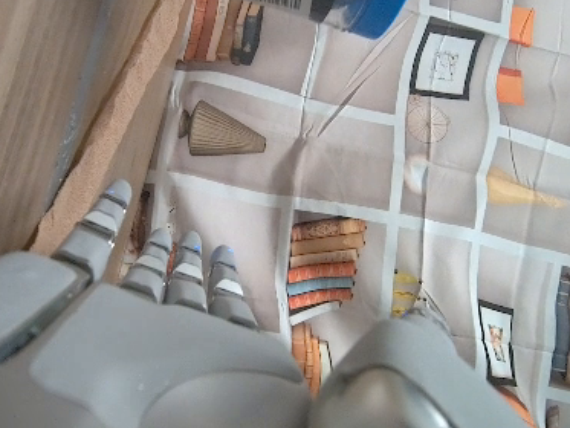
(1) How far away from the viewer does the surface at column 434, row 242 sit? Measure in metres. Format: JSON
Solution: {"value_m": 0.551}
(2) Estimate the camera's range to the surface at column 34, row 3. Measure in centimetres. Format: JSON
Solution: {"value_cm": 14.9}
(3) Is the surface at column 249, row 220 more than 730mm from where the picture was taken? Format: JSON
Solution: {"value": false}
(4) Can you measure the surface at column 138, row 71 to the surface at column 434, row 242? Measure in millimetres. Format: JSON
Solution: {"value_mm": 459}
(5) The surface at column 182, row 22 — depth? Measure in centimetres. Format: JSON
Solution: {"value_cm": 47.0}
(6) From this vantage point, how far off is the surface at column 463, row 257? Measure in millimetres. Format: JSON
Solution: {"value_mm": 563}
